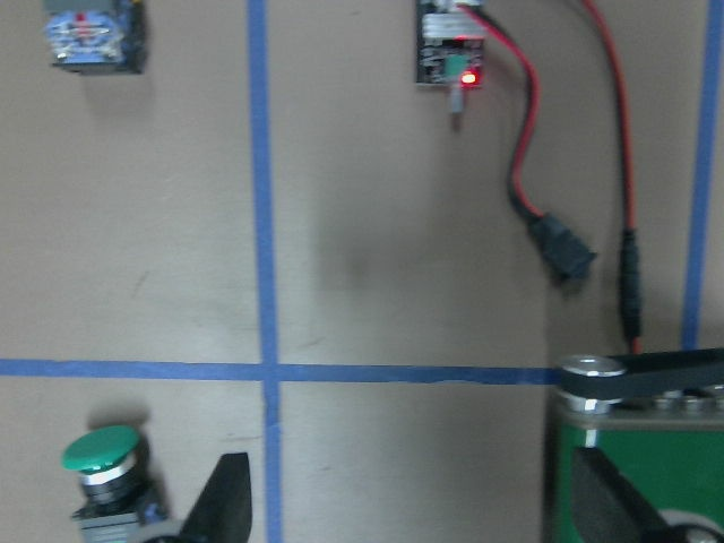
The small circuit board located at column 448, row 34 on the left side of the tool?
Nope.
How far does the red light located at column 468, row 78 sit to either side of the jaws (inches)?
right: 1.5
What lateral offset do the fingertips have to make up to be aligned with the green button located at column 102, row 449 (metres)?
left: 0.153
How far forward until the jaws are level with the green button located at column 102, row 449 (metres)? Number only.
0.112
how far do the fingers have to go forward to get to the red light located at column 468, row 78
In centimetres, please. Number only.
11.5
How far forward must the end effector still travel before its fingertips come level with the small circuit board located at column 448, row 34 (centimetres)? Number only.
11.3
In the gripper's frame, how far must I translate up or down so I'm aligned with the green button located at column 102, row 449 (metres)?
down: 0.050
